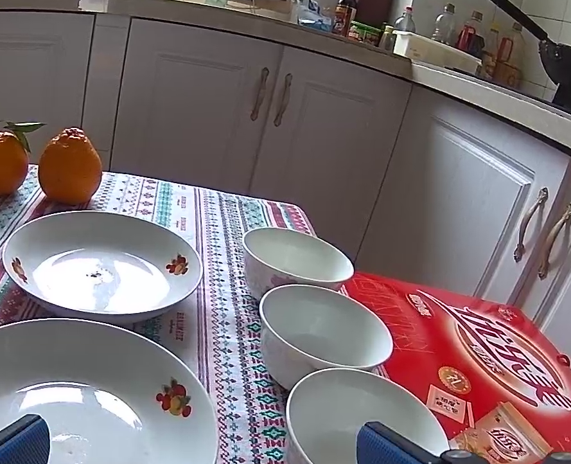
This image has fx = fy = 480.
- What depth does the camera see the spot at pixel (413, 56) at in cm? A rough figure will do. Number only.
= 124
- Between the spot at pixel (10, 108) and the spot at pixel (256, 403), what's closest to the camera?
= spot at pixel (256, 403)
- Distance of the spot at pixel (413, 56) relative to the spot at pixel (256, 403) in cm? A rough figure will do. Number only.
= 116
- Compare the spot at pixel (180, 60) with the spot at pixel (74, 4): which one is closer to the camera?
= spot at pixel (74, 4)
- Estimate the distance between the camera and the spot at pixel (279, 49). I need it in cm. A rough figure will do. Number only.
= 115
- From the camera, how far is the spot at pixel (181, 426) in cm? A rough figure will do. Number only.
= 27
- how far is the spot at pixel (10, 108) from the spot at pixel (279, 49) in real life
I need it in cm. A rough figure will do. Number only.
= 69
